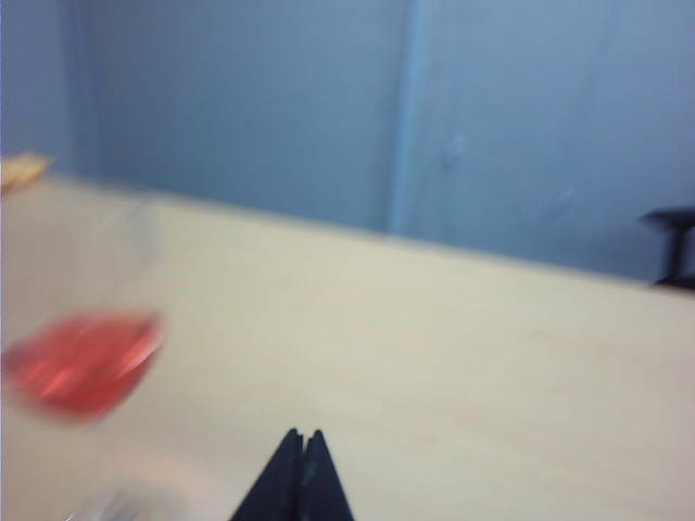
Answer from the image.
**Question:** depth check: the surface at (517, 150) beyond the surface at (289, 297)?
**Answer:** Yep.

**Question:** Can you tell if the surface at (177, 129) is closer to the camera than the surface at (244, 330)?
**Answer:** Nope.

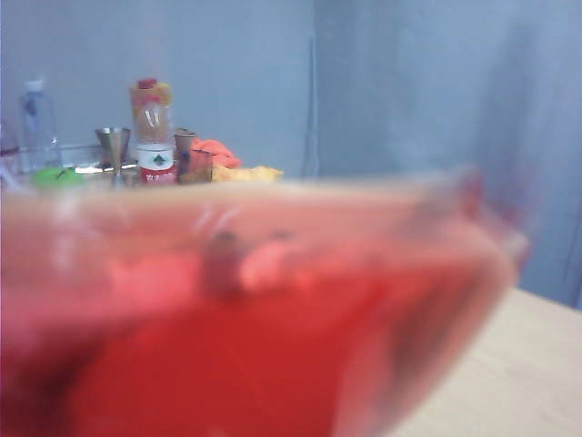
**Question:** depth check: the surface at (515, 396) beyond the surface at (527, 312)?
**Answer:** Nope.

**Question:** Can you tell if the surface at (512, 321) is closer to the camera than the surface at (165, 165)?
**Answer:** Yep.

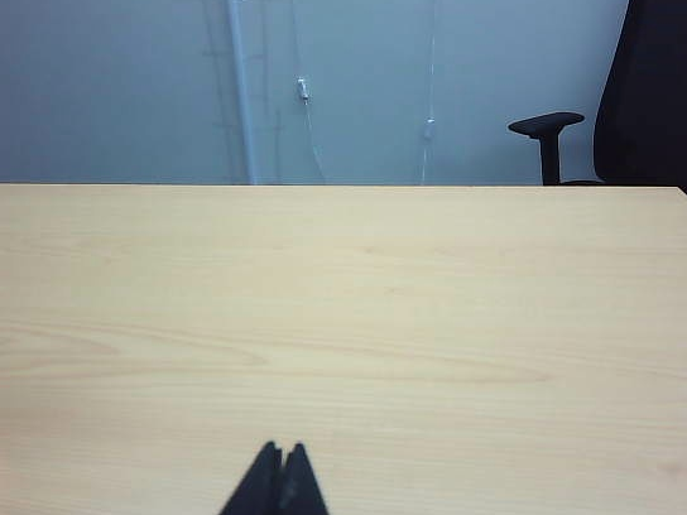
**Question:** depth check: the surface at (682, 290) beyond the surface at (351, 143)?
**Answer:** Nope.

**Question:** Can you tell if the surface at (534, 254) is closer to the camera than the surface at (400, 173)?
**Answer:** Yep.

